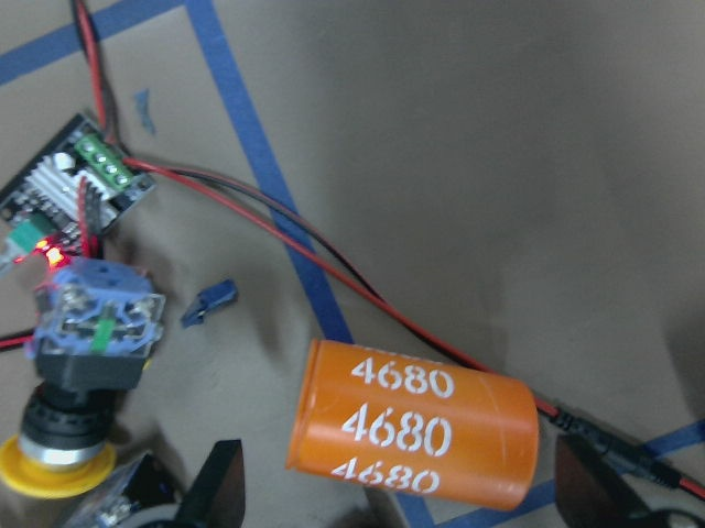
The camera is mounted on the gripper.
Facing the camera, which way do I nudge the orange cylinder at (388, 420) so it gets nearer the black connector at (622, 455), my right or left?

left

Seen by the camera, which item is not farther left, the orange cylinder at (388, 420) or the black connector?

the black connector

